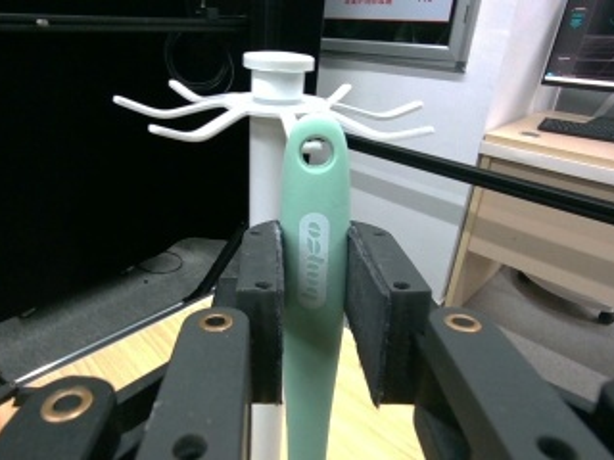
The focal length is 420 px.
(1) Tell me the distance between the point at (106, 219) and the point at (497, 278). (Unit: meters) A rough figure will do.
Solution: Roughly 1.7 metres.
(2) So how far away from us is the point at (497, 278) in this picture? (Unit: meters) A rough figure will do.
Solution: Roughly 2.0 metres.
(3) Between the point at (39, 257) and the point at (252, 255), what's the distance? (Unit: meters) A rough figure will do.
Solution: Roughly 1.6 metres.
(4) What's the camera depth reading for the point at (555, 303)? (Unit: meters) A rough figure will do.
Solution: Roughly 1.8 metres.
(5) I need the actual distance from the point at (62, 290) to the point at (60, 269), not the on-screen one. (Unit: meters) A rough figure will do.
Solution: Roughly 0.1 metres.
(6) Verify: the point at (62, 290) has smaller depth from the camera than the point at (252, 255).
Solution: No.
(7) Estimate the camera's range to the point at (60, 269). (Unit: meters) A rough figure will do.
Solution: Roughly 1.4 metres.
